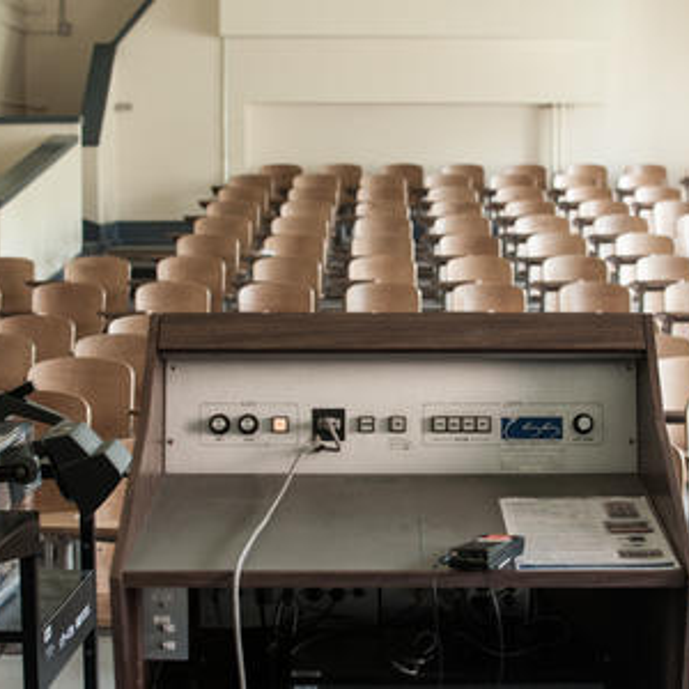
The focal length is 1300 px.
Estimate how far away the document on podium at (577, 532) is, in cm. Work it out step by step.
Edge pixels: (505, 532), (663, 532)
Actual size ~ 24.9 cm
Size in the image = 663 - 505 = 158 px
Distance = focal length * actual size / size in the image = 1300 * 24.9 / 158 = 204.9 cm
